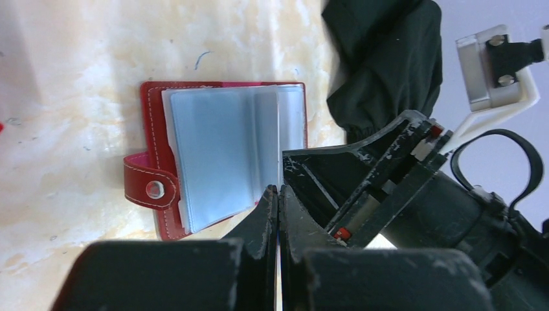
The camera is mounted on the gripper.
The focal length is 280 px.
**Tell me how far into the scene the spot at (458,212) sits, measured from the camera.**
15.6 centimeters

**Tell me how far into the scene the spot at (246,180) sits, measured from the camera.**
22.9 centimeters

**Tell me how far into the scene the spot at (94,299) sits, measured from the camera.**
2.9 centimeters

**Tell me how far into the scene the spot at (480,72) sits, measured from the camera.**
14.3 centimeters

